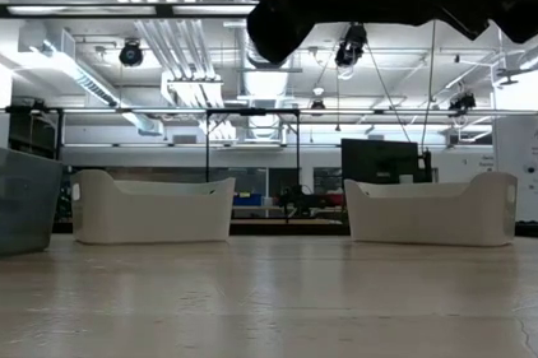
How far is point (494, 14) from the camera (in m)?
0.333
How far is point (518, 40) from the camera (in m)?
0.325
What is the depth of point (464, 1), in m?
0.253
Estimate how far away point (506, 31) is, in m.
0.331
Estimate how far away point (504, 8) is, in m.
0.328
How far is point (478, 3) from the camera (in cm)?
25.7
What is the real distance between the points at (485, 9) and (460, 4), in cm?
10.9
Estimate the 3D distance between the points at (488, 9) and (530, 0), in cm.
7.6
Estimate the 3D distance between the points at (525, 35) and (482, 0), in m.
0.088
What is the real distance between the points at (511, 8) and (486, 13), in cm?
2.0
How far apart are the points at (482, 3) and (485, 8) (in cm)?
9.8
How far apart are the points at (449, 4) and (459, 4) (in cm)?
0.7
